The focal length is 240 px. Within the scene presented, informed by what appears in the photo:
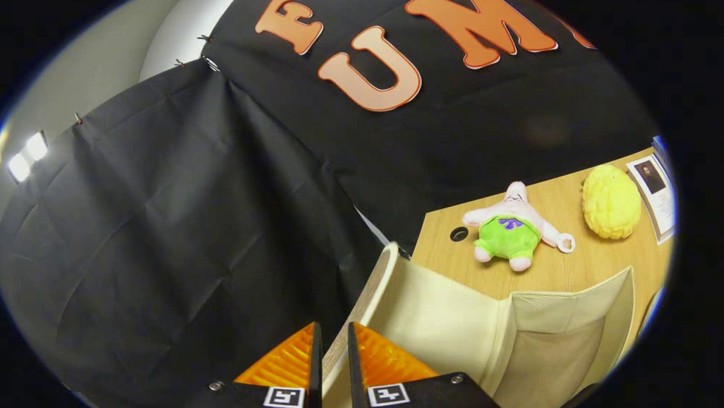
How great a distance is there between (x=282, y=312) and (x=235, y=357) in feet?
0.78

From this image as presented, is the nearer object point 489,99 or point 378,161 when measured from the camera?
point 489,99

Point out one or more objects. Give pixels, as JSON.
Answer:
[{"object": "yellow bumpy plush", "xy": [612, 202]}, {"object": "cream fabric storage box", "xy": [574, 311]}, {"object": "wooden table", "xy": [584, 267]}, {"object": "framed card", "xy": [653, 187]}]

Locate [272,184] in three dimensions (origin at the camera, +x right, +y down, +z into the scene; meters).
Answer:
(-0.320, -0.084, 0.808)

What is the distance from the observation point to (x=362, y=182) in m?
0.98

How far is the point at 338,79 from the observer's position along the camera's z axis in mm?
694

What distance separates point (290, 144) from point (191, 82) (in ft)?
1.77

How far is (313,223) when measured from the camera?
87.9 centimetres

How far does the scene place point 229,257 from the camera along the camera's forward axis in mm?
599

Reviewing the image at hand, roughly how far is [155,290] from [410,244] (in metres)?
1.04

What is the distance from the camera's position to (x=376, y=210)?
1.05 metres

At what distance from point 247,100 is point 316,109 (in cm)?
29.5

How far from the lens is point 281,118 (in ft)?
2.90

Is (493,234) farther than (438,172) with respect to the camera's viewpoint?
No

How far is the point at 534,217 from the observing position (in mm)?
382

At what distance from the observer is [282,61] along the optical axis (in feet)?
2.28

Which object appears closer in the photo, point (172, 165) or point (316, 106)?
point (172, 165)

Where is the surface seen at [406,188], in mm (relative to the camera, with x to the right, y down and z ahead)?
(171, -70, 900)
